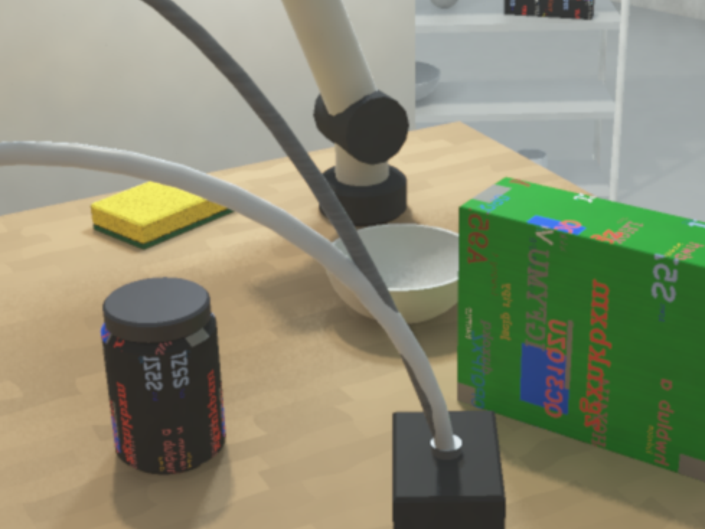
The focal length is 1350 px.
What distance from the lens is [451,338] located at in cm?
106.3

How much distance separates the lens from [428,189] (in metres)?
1.34

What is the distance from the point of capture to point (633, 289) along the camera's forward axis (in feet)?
2.80

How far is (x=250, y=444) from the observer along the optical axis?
0.93 m

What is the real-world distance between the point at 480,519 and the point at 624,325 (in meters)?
0.29

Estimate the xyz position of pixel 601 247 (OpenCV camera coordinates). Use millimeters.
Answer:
(158, -11, 855)

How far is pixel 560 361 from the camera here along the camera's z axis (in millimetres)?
908

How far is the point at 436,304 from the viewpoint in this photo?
1050 millimetres

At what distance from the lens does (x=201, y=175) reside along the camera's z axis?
554 mm

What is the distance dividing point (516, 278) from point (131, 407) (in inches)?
10.49

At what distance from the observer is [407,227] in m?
1.14

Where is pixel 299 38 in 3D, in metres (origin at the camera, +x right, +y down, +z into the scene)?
(-0.047, -0.198, 1.195)

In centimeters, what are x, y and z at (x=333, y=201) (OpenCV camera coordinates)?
(-0.8, -2.6, 56.1)

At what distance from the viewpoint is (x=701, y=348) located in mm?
840
